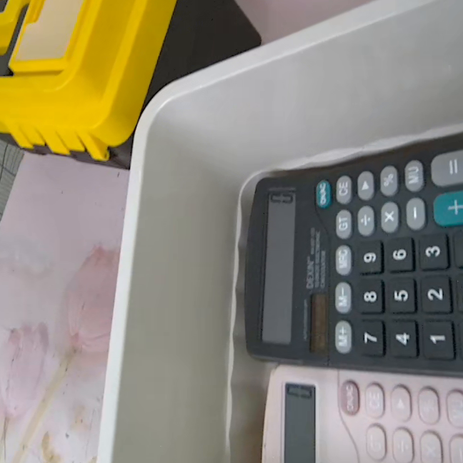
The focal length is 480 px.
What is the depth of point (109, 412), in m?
0.255
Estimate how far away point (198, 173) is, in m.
0.329
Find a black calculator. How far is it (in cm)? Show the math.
Pixel: (376, 241)
Opposite edges: (372, 155), (383, 370)
Apparent size = sqrt((383 - 372)^2 + (370 - 155)^2) = 215 px
Real size: about 12.0 cm
Depth = focal length * real size / apparent size = 480 * 12.0 / 215 = 26.8 cm
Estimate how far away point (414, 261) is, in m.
0.264
